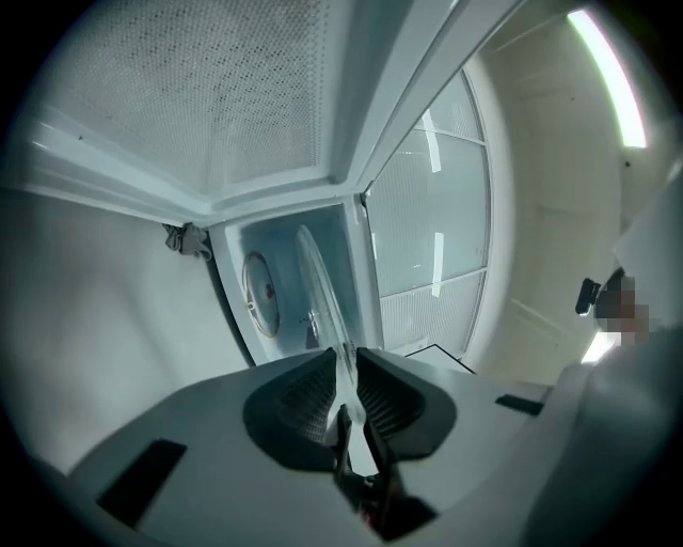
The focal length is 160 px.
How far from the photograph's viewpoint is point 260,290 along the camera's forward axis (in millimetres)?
302

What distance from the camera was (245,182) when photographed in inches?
5.21

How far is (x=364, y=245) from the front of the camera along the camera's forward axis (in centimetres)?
23.6

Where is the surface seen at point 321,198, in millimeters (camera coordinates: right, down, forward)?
(-29, -98, 203)

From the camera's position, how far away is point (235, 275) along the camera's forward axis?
21.2cm

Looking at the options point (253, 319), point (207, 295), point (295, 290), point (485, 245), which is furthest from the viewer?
point (485, 245)

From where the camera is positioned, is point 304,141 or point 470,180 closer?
point 304,141

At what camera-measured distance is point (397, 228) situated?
0.977m

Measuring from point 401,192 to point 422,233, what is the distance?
30.6 centimetres

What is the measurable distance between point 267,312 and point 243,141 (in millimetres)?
291

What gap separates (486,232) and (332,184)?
1628mm

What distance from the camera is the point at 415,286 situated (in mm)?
1131

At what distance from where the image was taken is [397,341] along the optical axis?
4.117 feet

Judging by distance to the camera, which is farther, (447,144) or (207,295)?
(447,144)

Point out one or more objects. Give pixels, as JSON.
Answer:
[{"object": "turntable plate", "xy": [321, 294]}]

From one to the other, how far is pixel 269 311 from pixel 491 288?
6.519 feet

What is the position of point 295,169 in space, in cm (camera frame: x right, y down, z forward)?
(-4.6, -9.8, 13.5)

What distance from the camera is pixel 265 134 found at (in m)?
0.087
